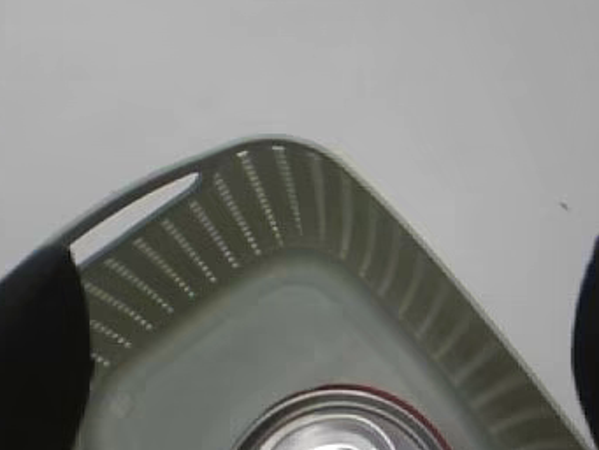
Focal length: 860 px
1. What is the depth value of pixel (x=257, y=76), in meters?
0.355 meters, roughly.
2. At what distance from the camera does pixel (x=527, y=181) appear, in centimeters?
Depth: 33.0 centimeters.
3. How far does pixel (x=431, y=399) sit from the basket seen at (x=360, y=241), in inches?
Roughly 2.4 inches.
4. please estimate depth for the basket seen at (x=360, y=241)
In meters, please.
It's 0.326 meters away.
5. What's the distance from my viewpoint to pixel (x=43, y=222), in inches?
It's roughly 14.0 inches from the lens.
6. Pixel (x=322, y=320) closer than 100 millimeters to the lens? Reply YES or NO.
NO.
